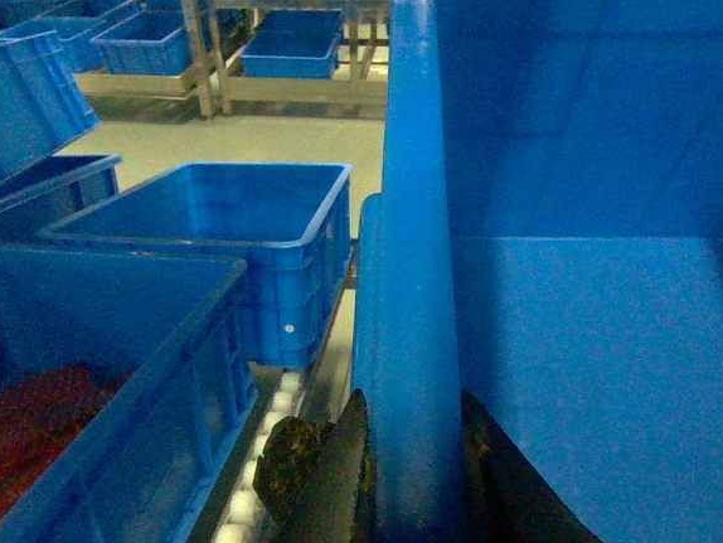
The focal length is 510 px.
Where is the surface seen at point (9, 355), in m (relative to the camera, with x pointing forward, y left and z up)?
(0.590, 0.410, -0.099)

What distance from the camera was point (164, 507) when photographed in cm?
37.2

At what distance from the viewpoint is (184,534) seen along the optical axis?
1.288ft

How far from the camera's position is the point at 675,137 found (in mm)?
252

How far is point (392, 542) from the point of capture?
7.2 cm

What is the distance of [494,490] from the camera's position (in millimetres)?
71

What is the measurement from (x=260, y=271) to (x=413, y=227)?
45.8 centimetres

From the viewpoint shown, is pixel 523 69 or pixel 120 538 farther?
pixel 120 538

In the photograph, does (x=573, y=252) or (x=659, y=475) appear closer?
(x=659, y=475)

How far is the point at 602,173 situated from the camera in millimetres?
273

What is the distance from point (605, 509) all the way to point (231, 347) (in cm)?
35.9

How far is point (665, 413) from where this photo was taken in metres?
0.24

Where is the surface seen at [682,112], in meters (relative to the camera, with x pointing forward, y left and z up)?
(0.239, -0.151, 0.075)

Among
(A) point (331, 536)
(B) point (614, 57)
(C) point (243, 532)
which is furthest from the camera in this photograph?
(C) point (243, 532)

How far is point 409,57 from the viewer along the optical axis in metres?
0.16

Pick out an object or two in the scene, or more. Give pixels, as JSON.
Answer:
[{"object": "empty blue crate", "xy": [231, 250]}, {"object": "blue box", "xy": [106, 393]}]

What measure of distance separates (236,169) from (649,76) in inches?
31.05

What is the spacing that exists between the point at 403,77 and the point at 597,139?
14.9 centimetres
